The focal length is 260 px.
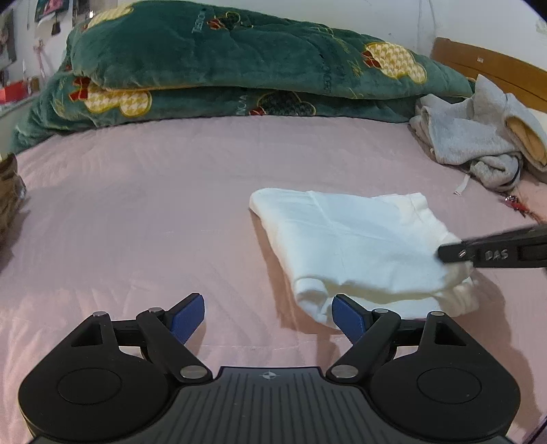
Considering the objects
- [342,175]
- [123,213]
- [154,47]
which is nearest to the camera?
[123,213]

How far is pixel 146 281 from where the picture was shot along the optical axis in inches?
7.76

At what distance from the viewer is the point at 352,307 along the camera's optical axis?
11.3 centimetres

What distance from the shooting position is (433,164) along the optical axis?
1.522 feet

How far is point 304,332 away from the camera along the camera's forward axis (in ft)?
0.560

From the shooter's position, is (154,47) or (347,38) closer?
(154,47)

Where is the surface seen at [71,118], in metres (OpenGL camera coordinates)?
(-0.551, 0.326, -0.493)

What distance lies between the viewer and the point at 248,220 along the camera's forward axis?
270 millimetres

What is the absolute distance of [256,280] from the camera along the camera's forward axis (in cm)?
20.7

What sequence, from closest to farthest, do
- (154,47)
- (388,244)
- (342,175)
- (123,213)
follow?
(388,244)
(123,213)
(342,175)
(154,47)

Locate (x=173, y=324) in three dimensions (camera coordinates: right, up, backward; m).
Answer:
(-0.041, -0.038, -0.099)

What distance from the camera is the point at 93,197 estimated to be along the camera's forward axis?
0.974 feet

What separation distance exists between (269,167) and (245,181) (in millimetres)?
59

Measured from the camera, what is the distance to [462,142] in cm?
45.9

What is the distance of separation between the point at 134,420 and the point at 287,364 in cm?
12.7

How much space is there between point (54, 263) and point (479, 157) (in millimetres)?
772

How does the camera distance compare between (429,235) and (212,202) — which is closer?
(429,235)

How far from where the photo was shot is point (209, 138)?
0.465m

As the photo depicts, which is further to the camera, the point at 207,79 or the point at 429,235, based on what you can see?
the point at 207,79

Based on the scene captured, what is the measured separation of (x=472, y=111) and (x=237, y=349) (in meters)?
0.807

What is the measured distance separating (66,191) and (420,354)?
45.8 centimetres

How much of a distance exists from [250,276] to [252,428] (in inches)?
6.66

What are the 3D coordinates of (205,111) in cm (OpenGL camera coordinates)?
(-15.8, 30.2, -55.8)
